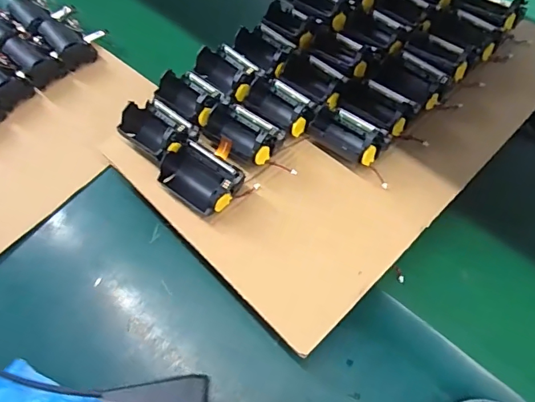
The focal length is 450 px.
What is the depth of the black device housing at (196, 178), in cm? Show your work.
Edge pixels: (164, 155), (231, 201)
Real size ≈ 8.0 cm
Size in the image = √((231 - 164)² + (201 - 155)²) = 81 px
Depth = focal length × real size / size in the image = 450 × 8.0 / 81 = 44.4 cm
